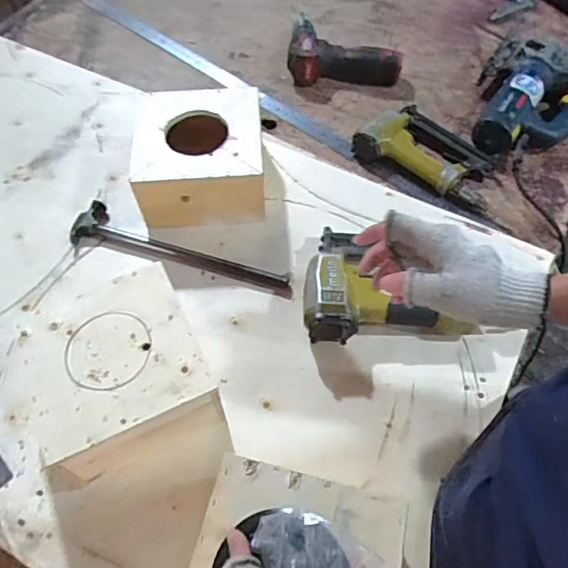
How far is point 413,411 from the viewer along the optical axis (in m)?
0.572

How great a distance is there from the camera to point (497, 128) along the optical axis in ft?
2.537

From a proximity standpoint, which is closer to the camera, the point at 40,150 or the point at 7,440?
the point at 7,440

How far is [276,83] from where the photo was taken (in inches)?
35.63

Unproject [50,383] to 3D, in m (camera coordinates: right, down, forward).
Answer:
(-0.223, 0.096, 0.491)

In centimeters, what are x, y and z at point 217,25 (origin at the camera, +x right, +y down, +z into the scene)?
(-12.5, -48.7, 97.7)

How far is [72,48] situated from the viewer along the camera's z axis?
976 millimetres

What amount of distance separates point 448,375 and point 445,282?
20.4cm

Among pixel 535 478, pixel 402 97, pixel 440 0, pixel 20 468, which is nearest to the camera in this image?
pixel 535 478

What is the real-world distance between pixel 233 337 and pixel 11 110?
1.845ft

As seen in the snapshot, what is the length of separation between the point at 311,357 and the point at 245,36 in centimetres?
66.0

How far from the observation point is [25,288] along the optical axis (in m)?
0.656

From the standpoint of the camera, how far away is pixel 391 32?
0.981 m

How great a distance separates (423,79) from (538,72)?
0.180 metres

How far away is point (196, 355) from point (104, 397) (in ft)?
0.308

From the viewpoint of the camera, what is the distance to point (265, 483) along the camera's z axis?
1.470 feet

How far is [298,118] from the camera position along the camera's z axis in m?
0.860

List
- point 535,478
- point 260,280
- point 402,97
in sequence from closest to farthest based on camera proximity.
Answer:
point 535,478
point 260,280
point 402,97

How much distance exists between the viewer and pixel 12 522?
514 mm

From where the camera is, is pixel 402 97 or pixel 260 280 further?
pixel 402 97

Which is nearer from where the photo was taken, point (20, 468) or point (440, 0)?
point (20, 468)

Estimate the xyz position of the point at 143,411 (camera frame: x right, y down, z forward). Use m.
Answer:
(-0.131, 0.119, 0.479)

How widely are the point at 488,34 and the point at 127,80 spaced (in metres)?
0.648
